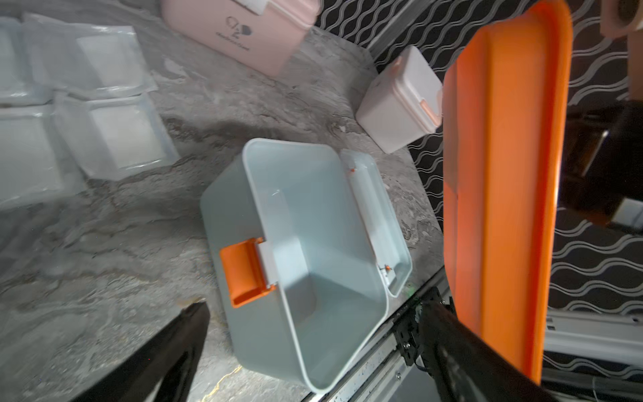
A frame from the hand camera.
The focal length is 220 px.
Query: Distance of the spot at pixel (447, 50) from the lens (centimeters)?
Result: 67.3 centimeters
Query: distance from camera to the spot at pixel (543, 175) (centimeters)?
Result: 12.4 centimeters
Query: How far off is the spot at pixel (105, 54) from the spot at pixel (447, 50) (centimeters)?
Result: 80.2 centimeters
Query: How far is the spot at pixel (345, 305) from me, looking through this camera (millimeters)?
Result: 321 millimeters
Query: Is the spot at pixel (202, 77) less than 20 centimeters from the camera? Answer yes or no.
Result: no
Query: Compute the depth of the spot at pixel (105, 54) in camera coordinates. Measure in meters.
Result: 0.289 meters
